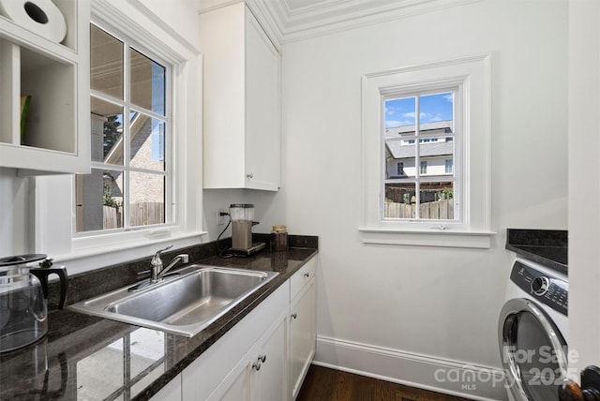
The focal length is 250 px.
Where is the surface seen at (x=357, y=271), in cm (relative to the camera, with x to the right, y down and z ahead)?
(43, 53, 187)

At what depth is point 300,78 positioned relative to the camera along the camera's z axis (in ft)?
6.61

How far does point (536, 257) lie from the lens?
125 cm

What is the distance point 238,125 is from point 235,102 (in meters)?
0.14

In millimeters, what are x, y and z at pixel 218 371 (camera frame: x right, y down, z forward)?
(-252, 532, 775)

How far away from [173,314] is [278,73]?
6.07 feet

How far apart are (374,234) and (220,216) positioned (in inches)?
45.1

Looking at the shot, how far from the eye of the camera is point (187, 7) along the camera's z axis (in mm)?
1533

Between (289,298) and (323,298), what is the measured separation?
68cm

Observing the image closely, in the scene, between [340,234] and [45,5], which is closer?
[45,5]

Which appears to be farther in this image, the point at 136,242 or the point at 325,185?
the point at 325,185

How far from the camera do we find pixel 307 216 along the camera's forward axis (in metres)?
2.00

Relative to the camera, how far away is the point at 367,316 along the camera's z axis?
1852 millimetres

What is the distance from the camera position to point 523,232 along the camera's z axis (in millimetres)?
1547

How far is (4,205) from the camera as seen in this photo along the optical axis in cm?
81

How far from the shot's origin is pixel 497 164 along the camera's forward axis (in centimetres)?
159

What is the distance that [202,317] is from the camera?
1.26m

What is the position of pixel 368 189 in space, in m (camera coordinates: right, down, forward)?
(0.51, -0.08, 1.85)

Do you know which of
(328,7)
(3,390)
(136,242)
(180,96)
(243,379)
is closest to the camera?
(3,390)

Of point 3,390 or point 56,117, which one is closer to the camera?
point 3,390

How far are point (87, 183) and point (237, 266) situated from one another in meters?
0.83

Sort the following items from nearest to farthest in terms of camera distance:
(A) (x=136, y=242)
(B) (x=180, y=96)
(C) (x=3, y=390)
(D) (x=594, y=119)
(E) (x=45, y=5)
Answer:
(D) (x=594, y=119), (C) (x=3, y=390), (E) (x=45, y=5), (A) (x=136, y=242), (B) (x=180, y=96)

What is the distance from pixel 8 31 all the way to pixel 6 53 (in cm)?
6
